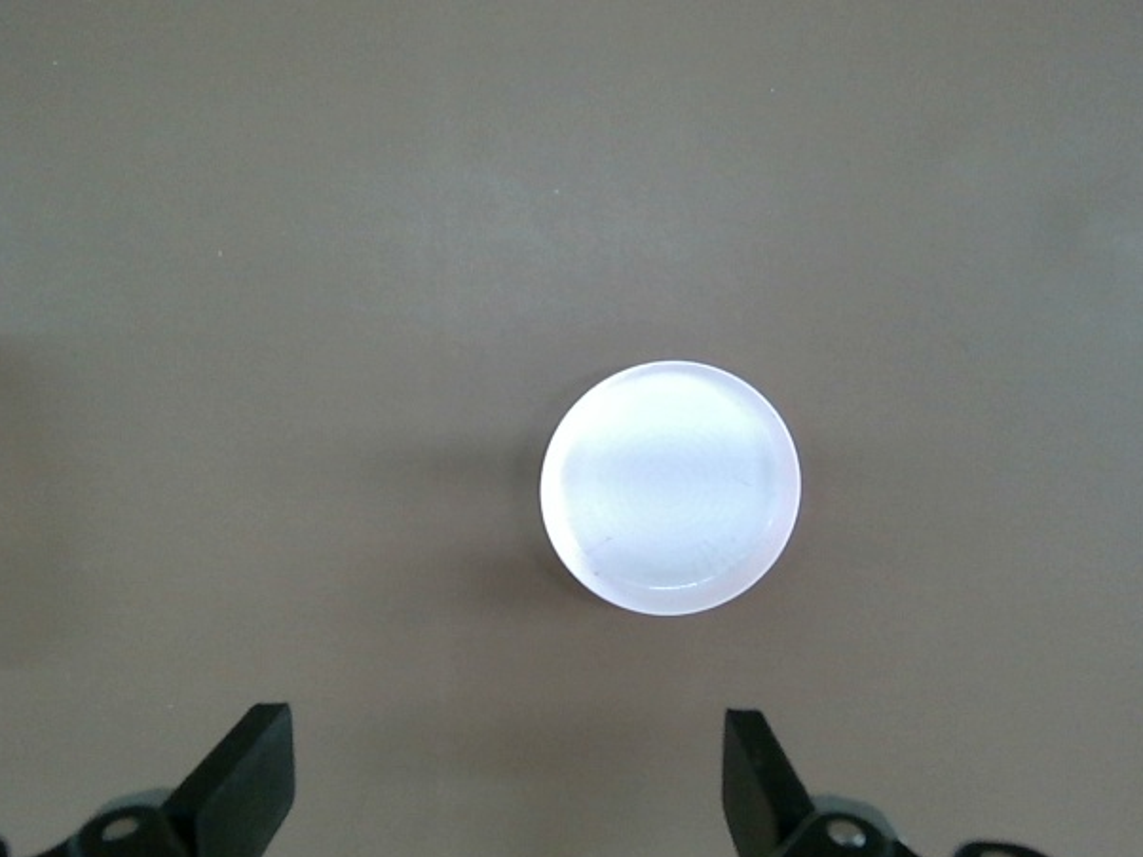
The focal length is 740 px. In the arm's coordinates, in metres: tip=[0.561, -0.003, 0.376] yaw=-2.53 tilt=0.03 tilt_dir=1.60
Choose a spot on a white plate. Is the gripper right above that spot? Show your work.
White plate: at (669, 470)
Where the gripper would land: (550, 470)
Offset right in the picture ≈ 0.086 m
Offset up in the picture ≈ -0.003 m
Picture right, in the arm's axes = (cos(yaw), sin(yaw)) = (cos(-2.53), sin(-2.53)) = (-0.819, -0.574)
Picture up, in the arm's axes = (-sin(yaw), cos(yaw)) = (0.574, -0.819)
Move = offset right × picture right + offset up × picture up = 0.086 × (-0.819, -0.574) + (-0.003) × (0.574, -0.819) = (-0.072, -0.047) m
Target = tip + move = (0.561, -0.003) + (-0.072, -0.047) = (0.489, -0.050) m
Distance to move = √((-0.072)² + (-0.047)²) = 0.086 m
Lined up (within 0.02 m)? 0.086 ≥ 0.02, so no
